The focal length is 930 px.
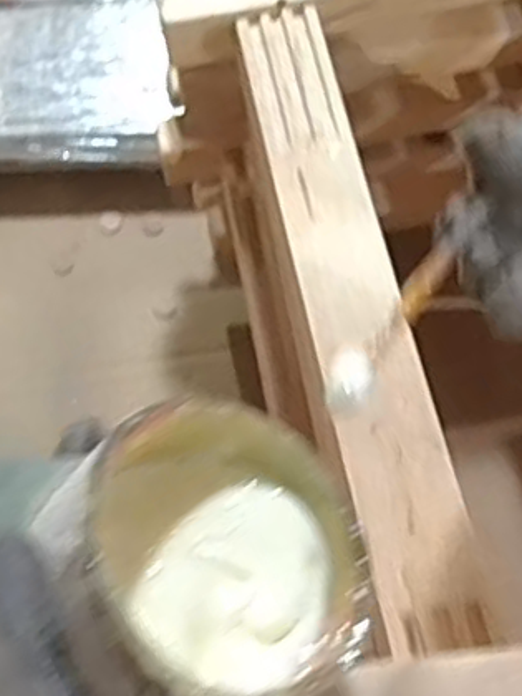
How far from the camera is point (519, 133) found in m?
0.271

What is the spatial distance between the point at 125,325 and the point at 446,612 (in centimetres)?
41.7

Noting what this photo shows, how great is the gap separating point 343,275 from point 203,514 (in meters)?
0.181

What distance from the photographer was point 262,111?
45.9cm

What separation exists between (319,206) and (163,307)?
0.315 metres

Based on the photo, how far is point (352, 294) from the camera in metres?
0.418

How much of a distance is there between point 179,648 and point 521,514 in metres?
0.475

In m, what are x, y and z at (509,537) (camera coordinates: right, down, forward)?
(0.171, 0.130, 0.671)

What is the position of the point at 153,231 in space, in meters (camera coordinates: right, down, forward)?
(-0.090, -0.098, 0.763)

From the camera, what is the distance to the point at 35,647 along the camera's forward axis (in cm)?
22.5

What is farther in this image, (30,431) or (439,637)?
(30,431)

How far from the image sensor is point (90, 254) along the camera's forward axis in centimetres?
75.0

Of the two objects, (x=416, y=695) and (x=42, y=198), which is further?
(x=42, y=198)

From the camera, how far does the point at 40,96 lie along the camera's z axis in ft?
2.380

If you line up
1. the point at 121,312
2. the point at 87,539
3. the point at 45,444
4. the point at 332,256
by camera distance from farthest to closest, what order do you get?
the point at 121,312, the point at 45,444, the point at 332,256, the point at 87,539

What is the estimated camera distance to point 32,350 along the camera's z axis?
27.61 inches

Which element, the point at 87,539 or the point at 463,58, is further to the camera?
the point at 463,58

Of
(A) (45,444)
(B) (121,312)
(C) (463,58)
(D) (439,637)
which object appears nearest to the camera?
(D) (439,637)

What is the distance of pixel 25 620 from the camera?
22.7cm

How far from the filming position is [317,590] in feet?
0.859

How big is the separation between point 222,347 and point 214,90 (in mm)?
226

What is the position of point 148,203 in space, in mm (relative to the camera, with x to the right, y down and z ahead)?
(-95, -123, 773)

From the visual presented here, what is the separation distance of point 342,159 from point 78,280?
0.347 metres
